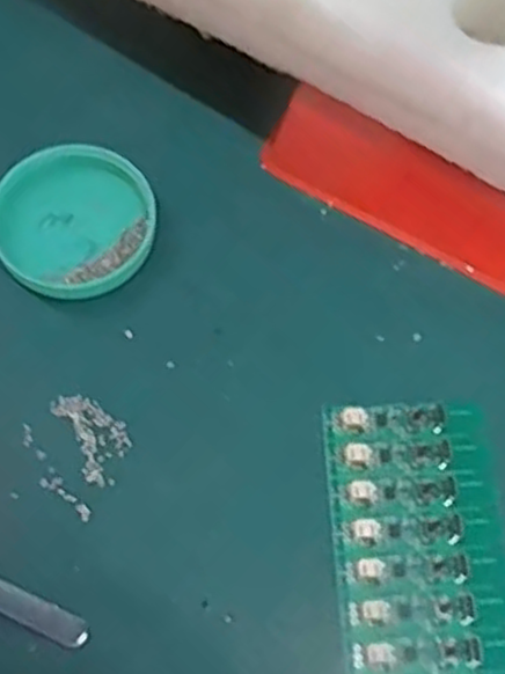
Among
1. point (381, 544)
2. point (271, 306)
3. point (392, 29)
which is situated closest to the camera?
point (392, 29)

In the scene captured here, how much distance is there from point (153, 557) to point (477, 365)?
146mm

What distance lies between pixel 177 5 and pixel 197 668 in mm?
256

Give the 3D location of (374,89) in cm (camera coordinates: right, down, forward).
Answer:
(4.2, -8.6, 29.4)

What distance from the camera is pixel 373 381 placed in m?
0.335

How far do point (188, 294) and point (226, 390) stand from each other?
4.4 cm

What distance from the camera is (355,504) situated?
1.028 ft

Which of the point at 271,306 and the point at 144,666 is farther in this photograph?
the point at 271,306

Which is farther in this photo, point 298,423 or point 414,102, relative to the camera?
point 298,423

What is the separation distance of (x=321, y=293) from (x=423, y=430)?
6.9 cm

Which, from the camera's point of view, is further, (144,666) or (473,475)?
(473,475)

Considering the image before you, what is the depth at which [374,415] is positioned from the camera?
0.327 metres

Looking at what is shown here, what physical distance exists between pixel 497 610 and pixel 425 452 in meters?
0.060

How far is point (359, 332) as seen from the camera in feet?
1.125

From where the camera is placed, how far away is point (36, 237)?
34.7cm

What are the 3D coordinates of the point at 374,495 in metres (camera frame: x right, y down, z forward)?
(0.045, 0.058, 0.313)

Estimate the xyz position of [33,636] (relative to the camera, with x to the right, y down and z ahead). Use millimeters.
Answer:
(-75, 102, 291)

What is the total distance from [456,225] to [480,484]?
0.346 feet

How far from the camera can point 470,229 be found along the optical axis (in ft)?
1.139

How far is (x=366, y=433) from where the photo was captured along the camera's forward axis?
32.5 centimetres

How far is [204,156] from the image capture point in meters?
0.369

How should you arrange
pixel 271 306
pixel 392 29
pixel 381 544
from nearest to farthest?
pixel 392 29 → pixel 381 544 → pixel 271 306

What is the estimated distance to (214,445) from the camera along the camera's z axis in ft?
1.058
